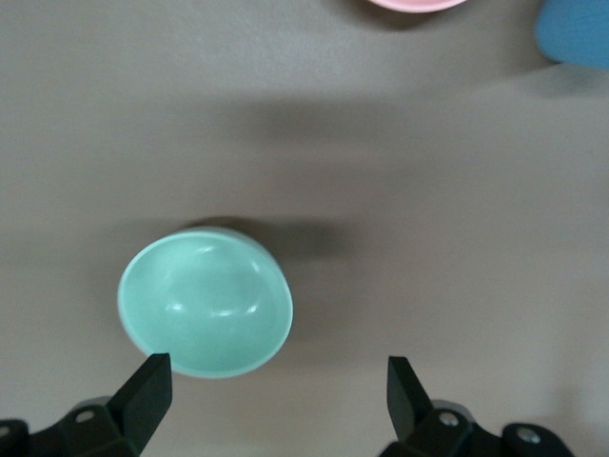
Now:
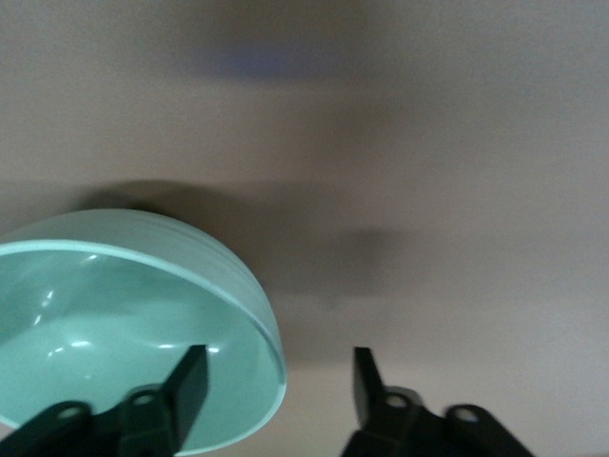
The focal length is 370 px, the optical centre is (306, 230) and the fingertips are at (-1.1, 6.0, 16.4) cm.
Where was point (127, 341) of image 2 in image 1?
[199, 306]
